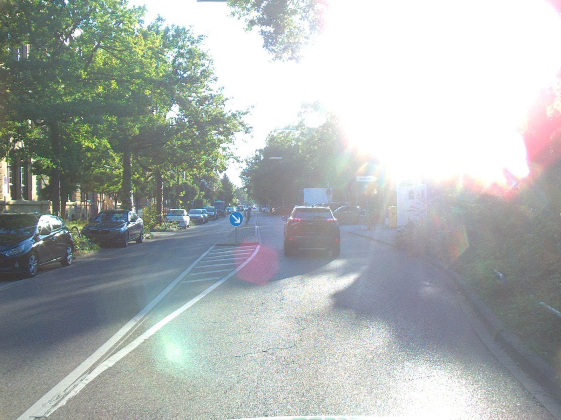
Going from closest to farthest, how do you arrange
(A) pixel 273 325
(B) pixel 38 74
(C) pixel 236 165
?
1. (A) pixel 273 325
2. (B) pixel 38 74
3. (C) pixel 236 165

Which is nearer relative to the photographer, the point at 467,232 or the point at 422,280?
the point at 422,280

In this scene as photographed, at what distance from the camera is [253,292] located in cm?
1029

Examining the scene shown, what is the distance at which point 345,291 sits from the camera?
34.1 feet

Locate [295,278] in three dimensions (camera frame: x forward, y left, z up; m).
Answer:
(12.09, -0.32, -1.39)

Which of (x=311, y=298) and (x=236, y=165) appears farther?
(x=236, y=165)

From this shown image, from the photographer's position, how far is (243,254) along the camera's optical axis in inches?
702

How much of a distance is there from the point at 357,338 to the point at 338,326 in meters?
0.72

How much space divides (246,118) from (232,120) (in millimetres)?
3197

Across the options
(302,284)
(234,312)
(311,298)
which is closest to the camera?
(234,312)

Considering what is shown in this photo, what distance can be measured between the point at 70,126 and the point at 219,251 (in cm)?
653

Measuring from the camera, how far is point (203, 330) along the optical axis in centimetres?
707

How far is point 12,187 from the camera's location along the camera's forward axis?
42.8 metres

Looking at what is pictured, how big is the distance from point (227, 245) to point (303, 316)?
1449 cm

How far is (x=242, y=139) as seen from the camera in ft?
138

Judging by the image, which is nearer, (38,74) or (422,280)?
(422,280)

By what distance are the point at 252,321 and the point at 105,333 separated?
74.5 inches

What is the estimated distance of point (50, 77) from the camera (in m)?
16.9

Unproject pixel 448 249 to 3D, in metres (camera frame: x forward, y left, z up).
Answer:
(15.54, -4.68, -1.05)

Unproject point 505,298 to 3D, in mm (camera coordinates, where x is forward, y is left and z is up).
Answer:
(8652, -3491, -1318)

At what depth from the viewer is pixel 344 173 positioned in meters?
47.8

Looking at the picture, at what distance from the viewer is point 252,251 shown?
19305 mm

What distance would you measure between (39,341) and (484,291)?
6665 millimetres
